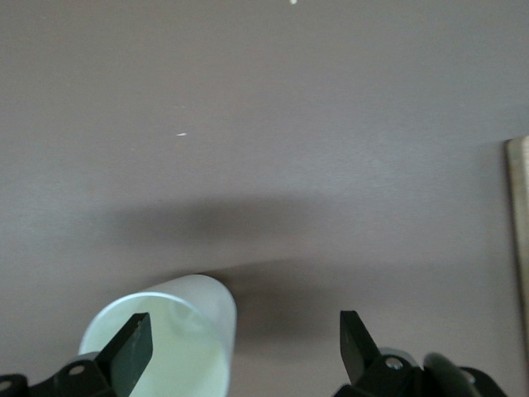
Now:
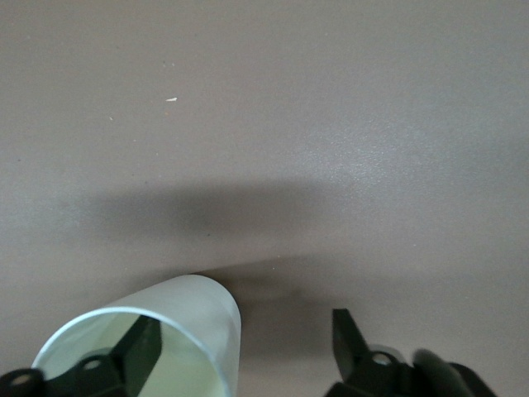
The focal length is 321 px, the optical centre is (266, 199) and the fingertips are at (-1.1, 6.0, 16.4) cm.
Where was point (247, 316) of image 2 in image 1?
[243, 308]
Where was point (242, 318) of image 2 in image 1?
[239, 310]
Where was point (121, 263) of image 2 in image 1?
[140, 265]
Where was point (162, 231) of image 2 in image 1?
[173, 239]
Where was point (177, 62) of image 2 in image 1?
[185, 105]
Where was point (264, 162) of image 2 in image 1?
[255, 184]
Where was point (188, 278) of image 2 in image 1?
[193, 277]
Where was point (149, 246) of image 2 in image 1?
[162, 251]
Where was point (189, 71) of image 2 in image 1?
[195, 112]
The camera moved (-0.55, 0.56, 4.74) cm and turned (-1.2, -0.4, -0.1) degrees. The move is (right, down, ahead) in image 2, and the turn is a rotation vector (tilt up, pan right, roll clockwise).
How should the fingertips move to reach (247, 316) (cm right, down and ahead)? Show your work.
In image 1: (243, 308)
Lens distortion: small
Corrected for the turn = (243, 308) rotated by (1.2, 0.4, 0.1) degrees = (245, 300)
Shift in y = 300 - 316 = -16 px
Pixels from centre = 300 - 199 = 101 px
Depth = (focal length * move down - pixels from centre * move ahead) / shift = (321 * 0.56 - 101 * 4.74) / (-16) = (179.76 - 478.74) / (-16) = -298.98 / (-16) = 18.7 cm
Right of the camera = (x - centre x) * depth / focal length = (247 - 266) * 18.7 / 321 = -1.1 cm
Down from the camera = (y - centre y) * depth / focal length = (316 - 199) * 18.7 / 321 = 6.8 cm
Offset = (right, down, depth) - fingertips = (-1.1, 6.8, 18.7) - (-1.1, 6.0, 16.4) = (0.0, 0.8, 2.3) cm
Would closing now pinch that exact spot? no
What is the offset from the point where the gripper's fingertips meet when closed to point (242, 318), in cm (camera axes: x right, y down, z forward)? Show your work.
In image 1: (239, 310)
Lens distortion: small
Corrected for the turn = (239, 310) rotated by (1.2, 0.4, 0.1) degrees = (241, 302)
Shift in y = 302 - 318 = -16 px
Pixels from centre = 302 - 199 = 103 px
Depth = (focal length * move down - pixels from centre * move ahead) / shift = (321 * 0.56 - 103 * 4.74) / (-16) = (179.76 - 488.22) / (-16) = -308.46 / (-16) = 19.3 cm
Right of the camera = (x - centre x) * depth / focal length = (242 - 266) * 19.3 / 321 = -1.4 cm
Down from the camera = (y - centre y) * depth / focal length = (318 - 199) * 19.3 / 321 = 7.2 cm
Offset = (right, down, depth) - fingertips = (-1.4, 7.2, 19.3) - (-1.1, 6.0, 16.4) = (-0.3, 1.2, 2.9) cm
Would closing now pinch that exact spot? no
